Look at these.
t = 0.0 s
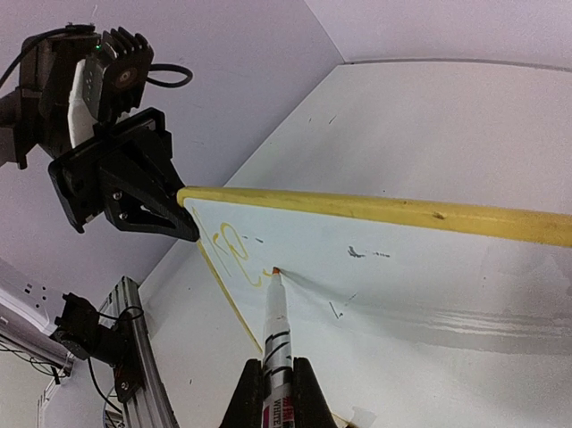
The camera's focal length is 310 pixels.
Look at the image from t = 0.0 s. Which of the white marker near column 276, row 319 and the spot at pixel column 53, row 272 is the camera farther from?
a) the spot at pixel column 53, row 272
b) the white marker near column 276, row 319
a) the spot at pixel column 53, row 272
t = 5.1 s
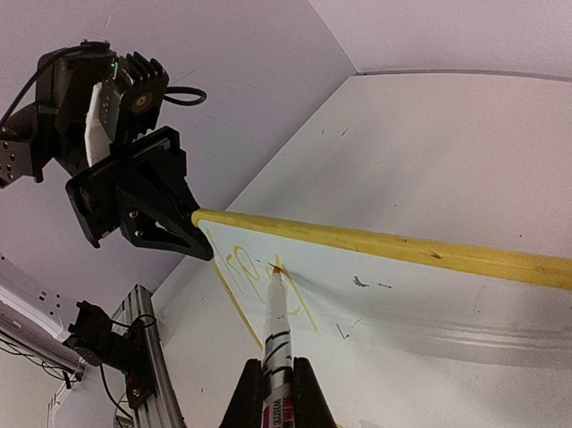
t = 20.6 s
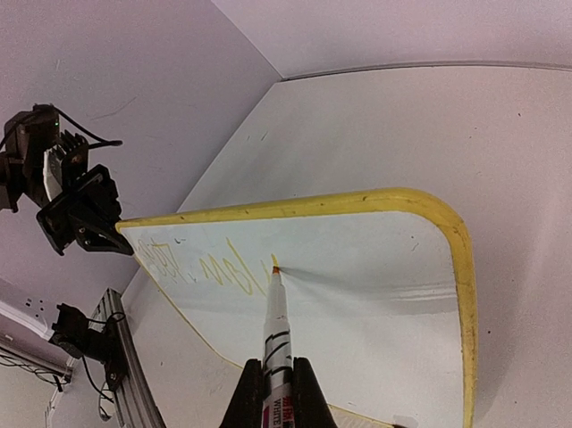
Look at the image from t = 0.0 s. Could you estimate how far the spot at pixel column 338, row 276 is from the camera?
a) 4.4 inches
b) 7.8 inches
a) 4.4 inches
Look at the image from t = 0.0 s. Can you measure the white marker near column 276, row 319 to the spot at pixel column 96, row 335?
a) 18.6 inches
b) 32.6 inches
a) 18.6 inches
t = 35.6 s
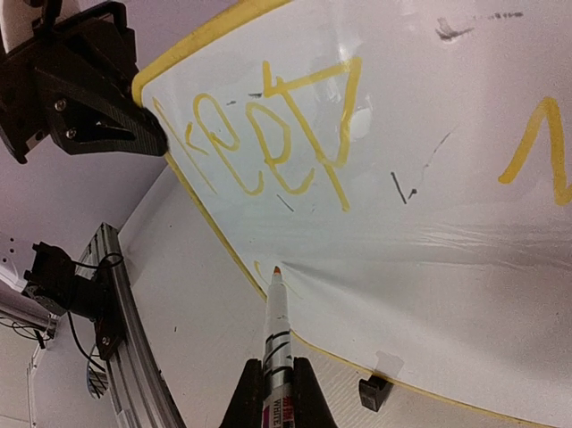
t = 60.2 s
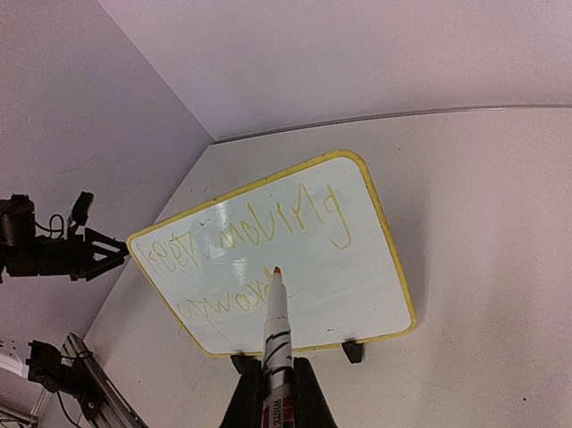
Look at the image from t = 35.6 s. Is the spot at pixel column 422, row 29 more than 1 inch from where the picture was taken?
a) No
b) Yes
b) Yes
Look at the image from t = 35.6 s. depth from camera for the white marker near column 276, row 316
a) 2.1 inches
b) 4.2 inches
b) 4.2 inches
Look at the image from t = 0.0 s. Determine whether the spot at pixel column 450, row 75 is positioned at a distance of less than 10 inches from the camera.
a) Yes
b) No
b) No
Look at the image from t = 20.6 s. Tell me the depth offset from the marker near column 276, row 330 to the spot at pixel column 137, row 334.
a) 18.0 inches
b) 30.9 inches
a) 18.0 inches
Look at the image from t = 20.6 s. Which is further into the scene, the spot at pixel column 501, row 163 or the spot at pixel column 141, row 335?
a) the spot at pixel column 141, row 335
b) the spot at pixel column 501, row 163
a) the spot at pixel column 141, row 335
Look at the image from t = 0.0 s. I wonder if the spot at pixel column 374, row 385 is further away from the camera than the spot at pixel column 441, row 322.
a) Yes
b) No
a) Yes
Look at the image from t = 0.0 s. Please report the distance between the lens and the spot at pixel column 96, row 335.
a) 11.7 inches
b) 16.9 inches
b) 16.9 inches
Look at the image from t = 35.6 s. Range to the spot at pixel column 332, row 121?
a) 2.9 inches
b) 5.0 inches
a) 2.9 inches
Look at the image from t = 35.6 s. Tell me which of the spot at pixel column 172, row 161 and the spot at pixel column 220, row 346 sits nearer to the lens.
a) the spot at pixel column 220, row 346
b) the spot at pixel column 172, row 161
b) the spot at pixel column 172, row 161
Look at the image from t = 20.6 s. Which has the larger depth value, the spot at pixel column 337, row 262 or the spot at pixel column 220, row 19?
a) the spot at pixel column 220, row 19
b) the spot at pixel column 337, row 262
a) the spot at pixel column 220, row 19
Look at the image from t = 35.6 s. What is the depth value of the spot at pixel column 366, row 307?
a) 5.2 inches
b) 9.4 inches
a) 5.2 inches
